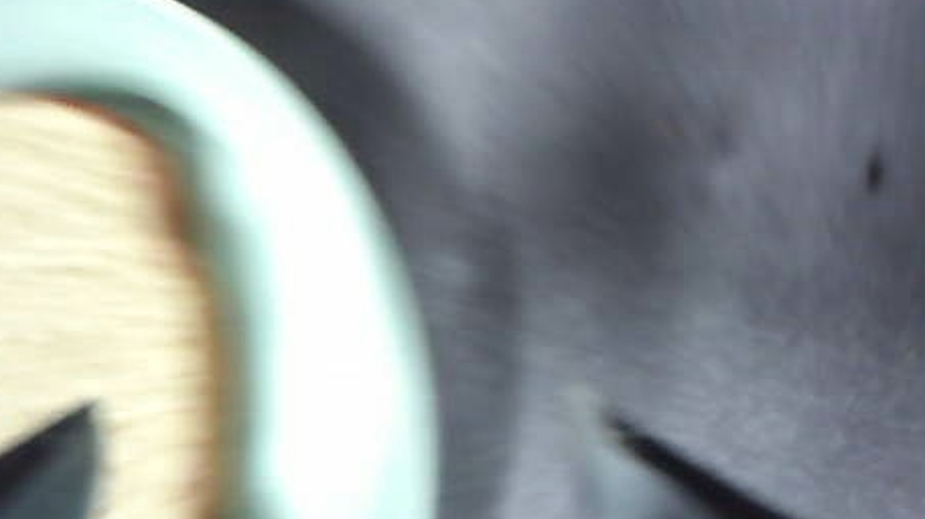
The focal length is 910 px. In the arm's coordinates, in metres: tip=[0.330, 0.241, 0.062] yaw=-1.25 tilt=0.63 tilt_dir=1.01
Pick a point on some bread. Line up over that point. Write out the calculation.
Bread: pixel (5, 374)
Spot straight below the gripper: (448, 402)
Gap right in the picture ≈ -0.095 m
Gap up in the picture ≈ 0.004 m
Picture right, in the arm's axes = (cos(yaw), sin(yaw)) = (cos(-1.25), sin(-1.25)) = (0.315, -0.949)
Picture up, in the arm's axes = (-sin(yaw), cos(yaw)) = (0.949, 0.315)
Move = gap right × picture right + gap up × picture up = -0.095 × (0.315, -0.949) + 0.004 × (0.949, 0.315) = (-0.026, 0.091) m
Target = tip + move = (0.330, 0.241) + (-0.026, 0.091) = (0.304, 0.332) m
Length of the move = √((-0.026)² + 0.091²) = 0.095 m
Lined up before moving (within 0.02 m)? 0.095 ≥ 0.02, so no
